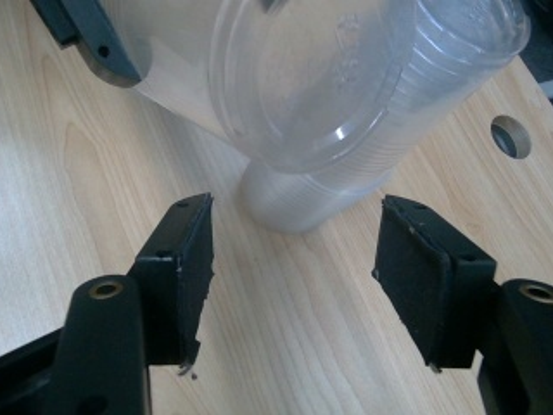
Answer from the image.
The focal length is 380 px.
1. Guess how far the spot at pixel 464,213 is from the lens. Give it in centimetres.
34.0
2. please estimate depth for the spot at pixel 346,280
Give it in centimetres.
28.3
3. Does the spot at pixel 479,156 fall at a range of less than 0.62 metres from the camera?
Yes
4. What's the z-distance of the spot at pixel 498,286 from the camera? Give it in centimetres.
7.0
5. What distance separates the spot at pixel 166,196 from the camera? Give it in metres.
0.259
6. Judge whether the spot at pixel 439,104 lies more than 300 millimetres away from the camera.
No
